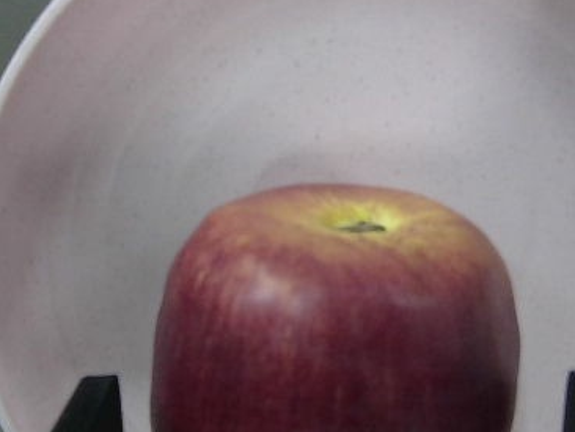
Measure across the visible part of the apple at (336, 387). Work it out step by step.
True size ≈ 6.9 cm
Opposite edges: (153, 374), (514, 401)
Size in pixels = √((514 − 153)² + (401 − 374)²) = 362 px
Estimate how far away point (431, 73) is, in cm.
17.2
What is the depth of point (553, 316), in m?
0.19
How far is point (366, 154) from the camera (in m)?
0.18
